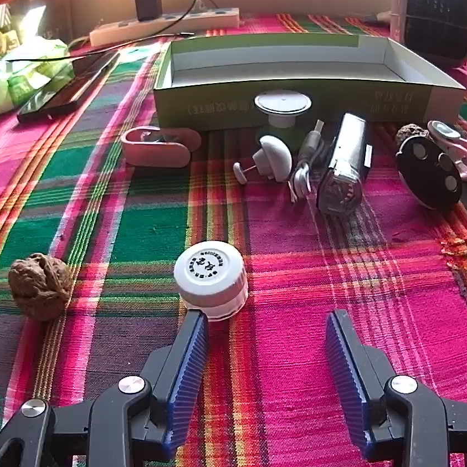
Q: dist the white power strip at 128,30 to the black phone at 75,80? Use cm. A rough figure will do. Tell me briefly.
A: Just about 22 cm.
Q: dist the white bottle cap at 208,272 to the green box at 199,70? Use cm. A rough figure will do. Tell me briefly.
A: Just about 27 cm.
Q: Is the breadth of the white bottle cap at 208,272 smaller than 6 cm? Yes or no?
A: Yes.
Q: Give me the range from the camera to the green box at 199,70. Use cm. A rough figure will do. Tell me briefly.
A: Close to 32 cm.
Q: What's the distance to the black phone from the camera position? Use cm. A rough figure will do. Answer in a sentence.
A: It's about 31 cm away.
